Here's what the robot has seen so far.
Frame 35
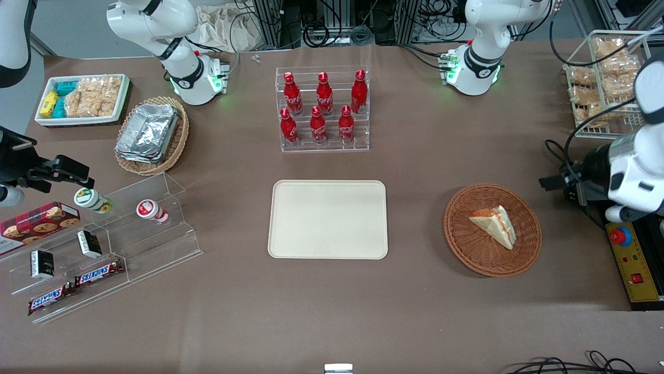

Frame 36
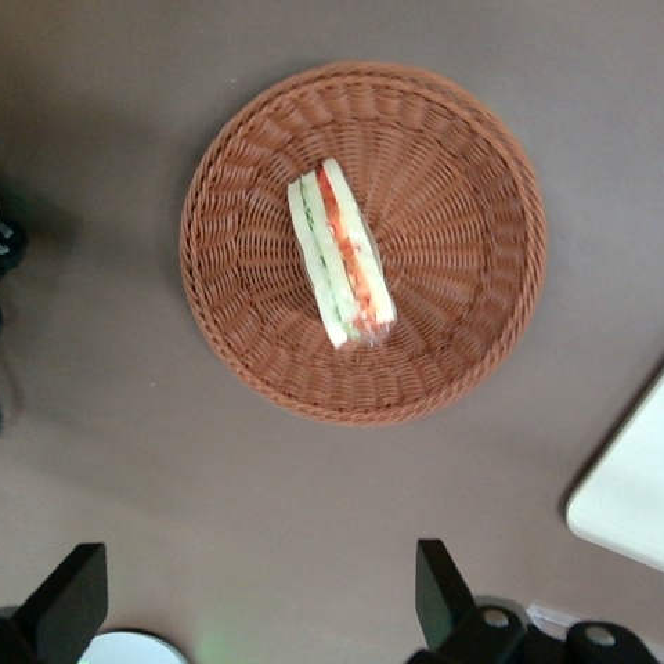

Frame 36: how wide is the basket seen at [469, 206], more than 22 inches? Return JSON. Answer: {"answer": false}
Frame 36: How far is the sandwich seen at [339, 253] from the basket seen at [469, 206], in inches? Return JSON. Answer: {"answer_in": 5.5}
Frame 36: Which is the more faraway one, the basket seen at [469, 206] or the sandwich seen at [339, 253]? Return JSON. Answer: {"answer": "basket"}
